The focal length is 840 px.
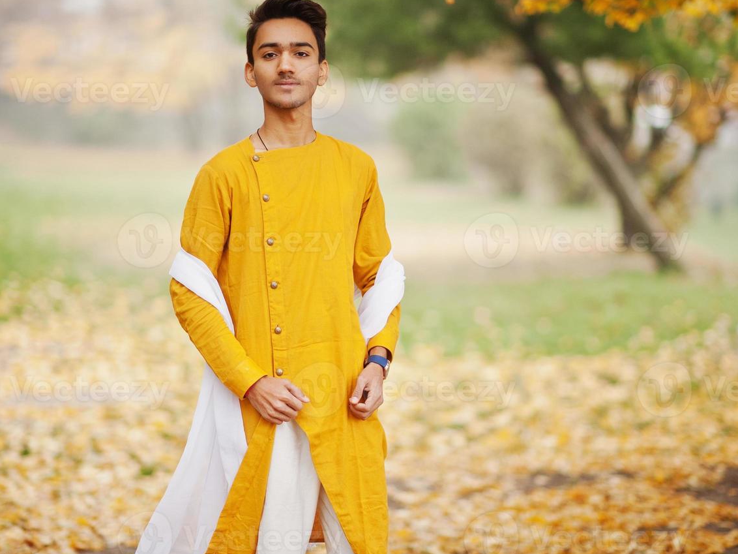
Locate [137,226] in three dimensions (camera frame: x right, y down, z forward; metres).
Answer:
(-3.62, -0.78, 13.10)

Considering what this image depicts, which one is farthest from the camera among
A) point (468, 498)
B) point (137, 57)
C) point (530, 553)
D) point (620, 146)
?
point (137, 57)

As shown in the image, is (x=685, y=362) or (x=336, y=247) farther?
(x=685, y=362)

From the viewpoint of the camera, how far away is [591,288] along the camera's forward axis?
32.5 ft

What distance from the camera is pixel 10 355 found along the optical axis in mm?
7250

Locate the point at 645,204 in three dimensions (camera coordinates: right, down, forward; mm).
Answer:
(3465, -909, 10560)

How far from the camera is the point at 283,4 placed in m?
2.26

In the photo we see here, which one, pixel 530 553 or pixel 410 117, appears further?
pixel 410 117

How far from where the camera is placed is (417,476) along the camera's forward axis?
17.1 feet

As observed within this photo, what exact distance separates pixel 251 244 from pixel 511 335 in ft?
21.7

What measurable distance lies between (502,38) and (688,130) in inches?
125

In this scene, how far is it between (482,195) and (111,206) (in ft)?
29.1

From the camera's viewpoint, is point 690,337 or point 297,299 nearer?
point 297,299

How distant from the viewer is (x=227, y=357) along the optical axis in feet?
7.20

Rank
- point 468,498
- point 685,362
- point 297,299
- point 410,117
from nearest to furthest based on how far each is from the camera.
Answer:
point 297,299, point 468,498, point 685,362, point 410,117

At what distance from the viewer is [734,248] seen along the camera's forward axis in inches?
540

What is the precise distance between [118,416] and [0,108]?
40.5 feet

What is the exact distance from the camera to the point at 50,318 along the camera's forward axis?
28.1 feet

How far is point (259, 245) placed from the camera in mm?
2271

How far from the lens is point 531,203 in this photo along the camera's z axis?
57.8ft

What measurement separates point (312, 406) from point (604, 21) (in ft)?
25.4

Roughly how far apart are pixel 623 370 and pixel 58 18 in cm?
1283

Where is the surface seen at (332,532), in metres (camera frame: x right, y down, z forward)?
(-0.10, 0.70, 2.32)
